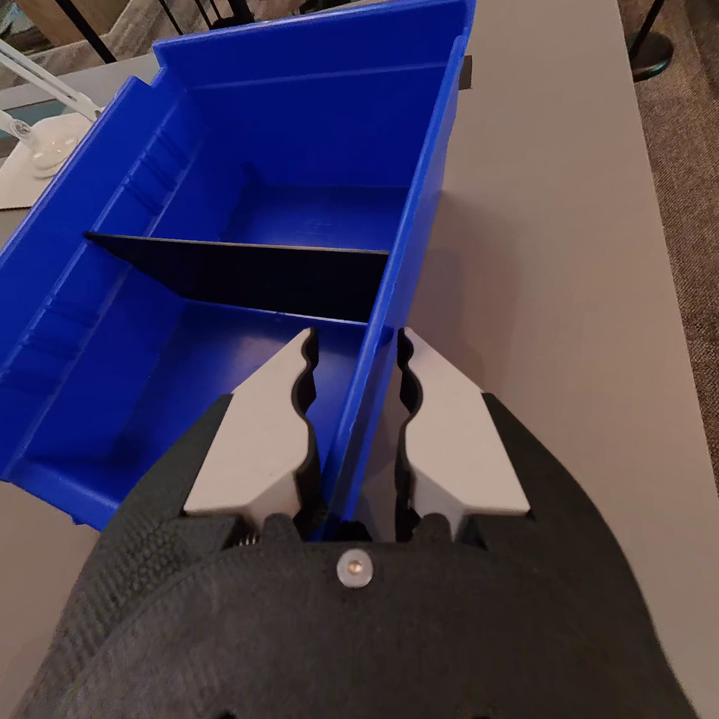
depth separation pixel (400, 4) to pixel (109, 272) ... 4.9 cm
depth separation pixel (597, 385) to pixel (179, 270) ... 3.1 cm
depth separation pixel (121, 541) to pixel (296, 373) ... 4.4 cm
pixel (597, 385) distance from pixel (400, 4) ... 22.3 cm
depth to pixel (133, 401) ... 22.7 cm
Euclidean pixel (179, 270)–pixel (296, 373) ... 15.1 cm
